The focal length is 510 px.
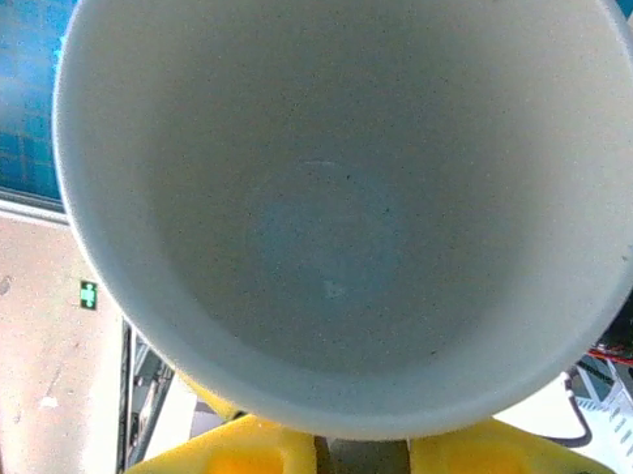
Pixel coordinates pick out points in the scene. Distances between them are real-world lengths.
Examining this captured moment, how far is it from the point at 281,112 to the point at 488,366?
71mm

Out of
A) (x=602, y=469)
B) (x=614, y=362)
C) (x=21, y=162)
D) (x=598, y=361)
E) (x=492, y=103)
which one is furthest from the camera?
(x=21, y=162)

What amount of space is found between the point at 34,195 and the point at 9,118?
0.119 m

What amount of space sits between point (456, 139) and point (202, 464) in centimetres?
7.7

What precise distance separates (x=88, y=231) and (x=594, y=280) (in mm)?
64

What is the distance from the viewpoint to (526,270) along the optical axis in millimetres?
83

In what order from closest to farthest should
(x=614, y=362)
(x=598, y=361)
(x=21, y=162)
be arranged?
(x=614, y=362), (x=598, y=361), (x=21, y=162)

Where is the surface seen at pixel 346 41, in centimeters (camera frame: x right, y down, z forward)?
(0.6, -3.9, 10.0)

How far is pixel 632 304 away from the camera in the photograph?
0.404m

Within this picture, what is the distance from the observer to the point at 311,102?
0.372 ft

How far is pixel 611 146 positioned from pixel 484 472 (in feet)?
0.160

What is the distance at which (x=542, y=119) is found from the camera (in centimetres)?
8.4

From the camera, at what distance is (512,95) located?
0.089 meters

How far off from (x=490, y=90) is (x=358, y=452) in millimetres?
67

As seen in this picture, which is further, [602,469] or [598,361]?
[598,361]

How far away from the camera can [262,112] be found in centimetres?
11.0

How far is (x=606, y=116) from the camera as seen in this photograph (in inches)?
2.76

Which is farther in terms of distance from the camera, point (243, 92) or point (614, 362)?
point (614, 362)

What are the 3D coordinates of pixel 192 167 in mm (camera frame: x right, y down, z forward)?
(-23, -13, 98)

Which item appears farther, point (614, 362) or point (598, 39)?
point (614, 362)

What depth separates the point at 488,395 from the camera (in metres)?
0.059

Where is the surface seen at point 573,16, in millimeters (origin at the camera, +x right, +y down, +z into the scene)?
(37, -32, 70)

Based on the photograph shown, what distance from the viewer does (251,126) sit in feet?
0.363
